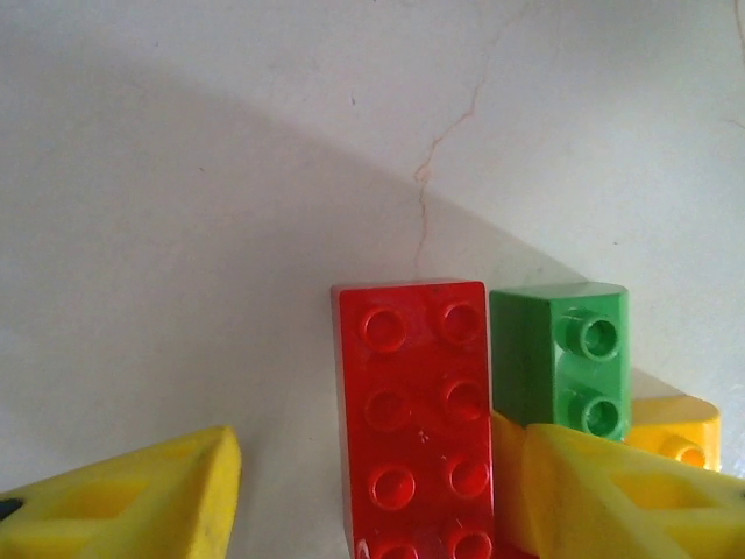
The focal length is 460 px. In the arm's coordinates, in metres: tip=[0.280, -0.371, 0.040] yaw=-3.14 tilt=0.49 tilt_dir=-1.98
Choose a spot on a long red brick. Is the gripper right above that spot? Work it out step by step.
Long red brick: at (412, 408)
Spot straight below the gripper: (380, 449)
Offset right in the image ≈ 0.006 m
Offset up in the image ≈ 0.008 m
Image right, in the arm's axes = (cos(yaw), sin(yaw)) = (cos(-3.14), sin(-3.14)) = (-1.000, -0.002)
Image up, in the arm's axes = (-sin(yaw), cos(yaw)) = (0.002, -1.000)
Move = offset right × image right + offset up × image up = 0.006 × (-1.000, -0.002) + 0.008 × (0.002, -1.000) = (-0.006, -0.008) m
New position = tip + move = (0.280, -0.371) + (-0.006, -0.008) = (0.274, -0.379) m
Distance to move = √((-0.006)² + (-0.008)²) = 0.010 m
Lined up (within 0.02 m)? 0.010 < 0.02, so yes
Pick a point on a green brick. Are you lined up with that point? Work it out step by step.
Green brick: at (563, 362)
Spot straight below the gripper: (380, 449)
Offset right in the image ≈ 0.036 m
Offset up in the image ≈ 0.017 m
Image right, in the arm's axes = (cos(yaw), sin(yaw)) = (cos(-3.14), sin(-3.14)) = (-1.000, -0.002)
Image up, in the arm's axes = (-sin(yaw), cos(yaw)) = (0.002, -1.000)
Move = offset right × image right + offset up × image up = 0.036 × (-1.000, -0.002) + 0.017 × (0.002, -1.000) = (-0.036, -0.017) m
New position = tip + move = (0.280, -0.371) + (-0.036, -0.017) = (0.244, -0.388) m
Distance to move = √((-0.036)² + (-0.017)²) = 0.040 m
Lined up (within 0.02 m)? 0.040 ≥ 0.02, so no
